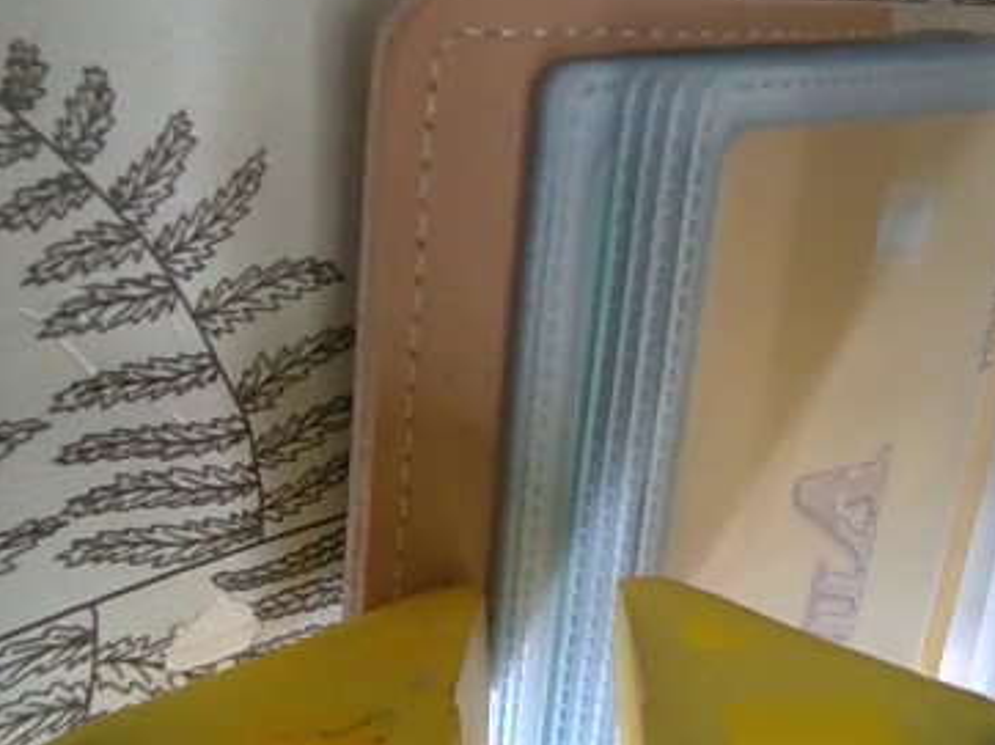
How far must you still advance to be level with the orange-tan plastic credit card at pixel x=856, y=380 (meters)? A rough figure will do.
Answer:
About 0.02 meters, forward only.
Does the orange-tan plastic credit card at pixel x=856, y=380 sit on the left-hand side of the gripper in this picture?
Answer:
no
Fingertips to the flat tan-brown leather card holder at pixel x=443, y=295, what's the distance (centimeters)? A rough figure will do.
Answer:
Distance is 3 centimeters.
